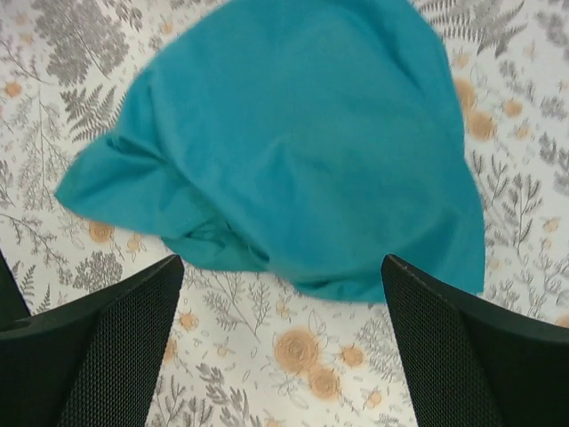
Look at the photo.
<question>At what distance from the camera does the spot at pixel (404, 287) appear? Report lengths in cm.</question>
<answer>12.2 cm, roughly.</answer>
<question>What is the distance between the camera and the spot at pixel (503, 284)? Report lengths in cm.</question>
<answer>Somewhere near 34.1 cm.</answer>
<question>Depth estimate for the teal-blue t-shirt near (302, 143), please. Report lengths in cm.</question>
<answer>The depth is 35.0 cm.</answer>
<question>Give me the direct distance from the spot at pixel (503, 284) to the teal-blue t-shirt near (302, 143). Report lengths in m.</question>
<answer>I get 0.242 m.</answer>
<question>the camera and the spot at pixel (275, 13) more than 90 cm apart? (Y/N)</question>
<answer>N</answer>
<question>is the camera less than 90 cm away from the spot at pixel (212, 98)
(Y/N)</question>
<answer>Y</answer>
